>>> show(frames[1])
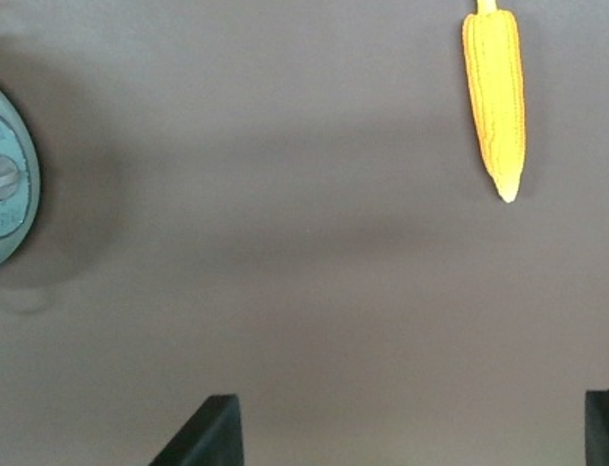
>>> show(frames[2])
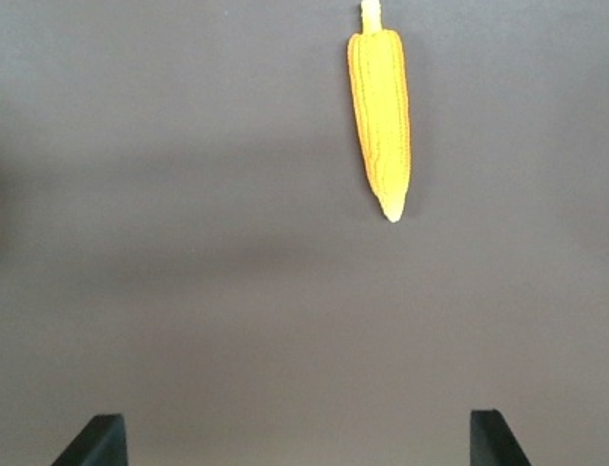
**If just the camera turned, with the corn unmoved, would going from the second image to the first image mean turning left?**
Yes

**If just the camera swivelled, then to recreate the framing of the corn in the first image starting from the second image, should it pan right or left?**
Left

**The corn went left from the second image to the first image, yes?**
No

